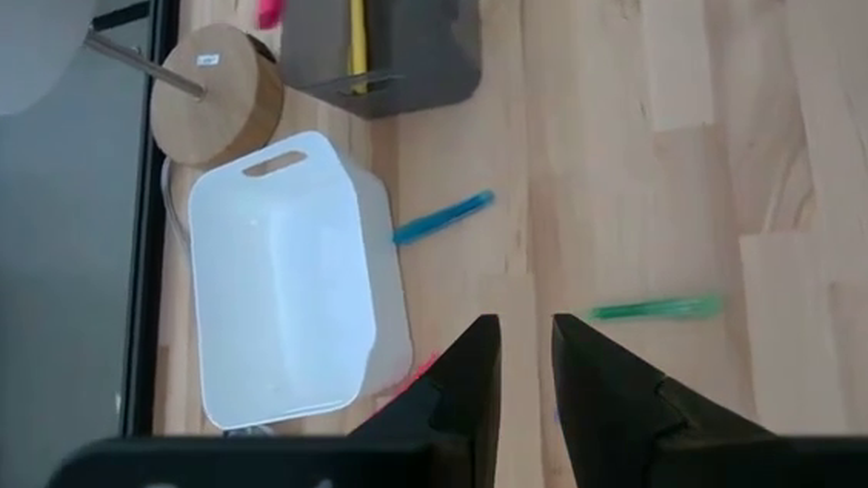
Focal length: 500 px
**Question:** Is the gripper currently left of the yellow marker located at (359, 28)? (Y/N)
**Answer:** N

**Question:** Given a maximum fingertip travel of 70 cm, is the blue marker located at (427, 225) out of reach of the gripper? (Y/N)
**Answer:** N

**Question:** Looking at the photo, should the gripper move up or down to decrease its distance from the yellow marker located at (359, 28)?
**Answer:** up

